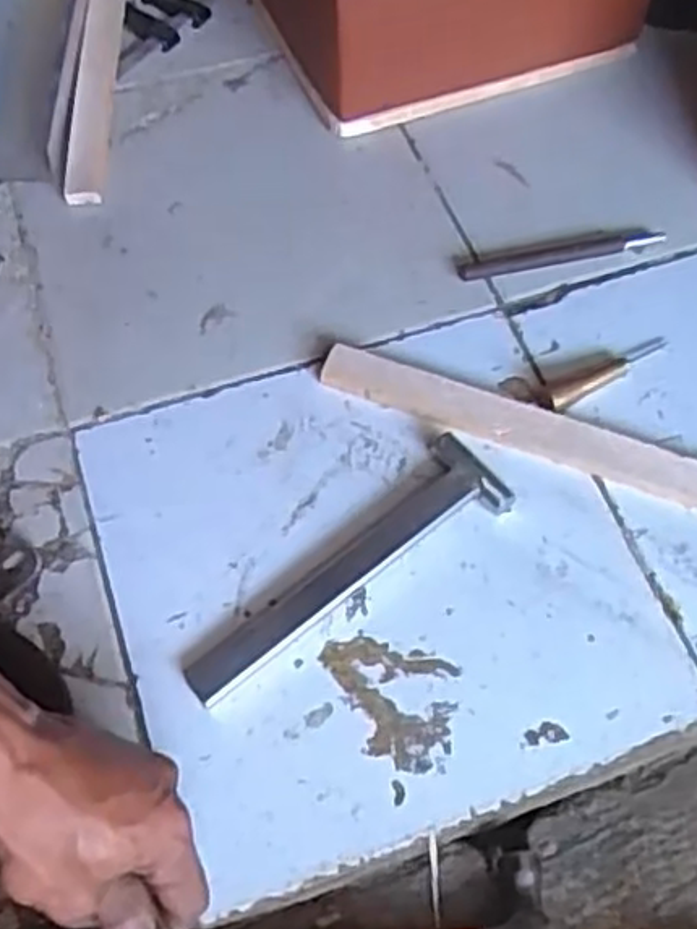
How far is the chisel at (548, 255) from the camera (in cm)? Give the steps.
Endpoints: (455, 272), (662, 233)
Actual size ≈ 15.0 cm
Apparent size = sqrt((662 - 455)^2 + (272 - 233)^2) = 211 px
Focal length ≈ 990 px
Depth = focal length * actual size / apparent size = 990 * 15.0 / 211 = 70.4 cm
